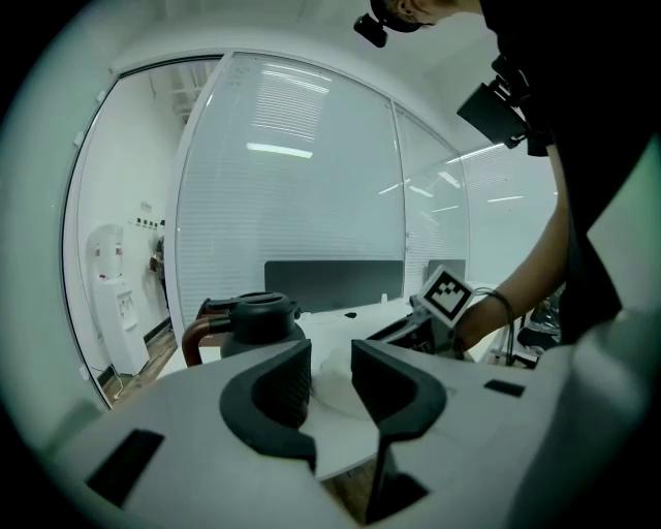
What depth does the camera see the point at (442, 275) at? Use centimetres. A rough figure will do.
20
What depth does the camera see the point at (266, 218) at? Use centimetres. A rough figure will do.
64
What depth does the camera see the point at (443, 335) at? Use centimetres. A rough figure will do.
18
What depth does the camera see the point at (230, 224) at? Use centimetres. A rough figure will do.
58
